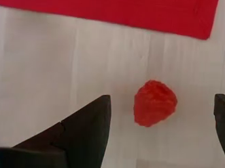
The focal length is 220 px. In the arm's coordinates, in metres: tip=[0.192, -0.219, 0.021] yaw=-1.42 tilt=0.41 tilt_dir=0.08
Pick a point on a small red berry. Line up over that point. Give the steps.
Small red berry: pixel (155, 103)
Spot straight below the gripper: (155, 104)
Error right in the picture ≈ 0.000 m
Error up in the picture ≈ 0.000 m
Picture right, in the arm's axes = (cos(yaw), sin(yaw)) = (cos(-1.42), sin(-1.42)) = (0.150, -0.989)
Picture up, in the arm's axes = (-sin(yaw), cos(yaw)) = (0.989, 0.150)
Move = error right × picture right + error up × picture up = 0.000 × (0.150, -0.989) + 0.000 × (0.989, 0.150) = (0.000, 0.000) m
Goal = tip + move = (0.192, -0.219) + (0.000, 0.000) = (0.192, -0.219) m
Distance to move = √(0.000² + 0.000²) = 0.000 m
Lined up before the move (within 0.02 m)? 0.000 < 0.02, so yes
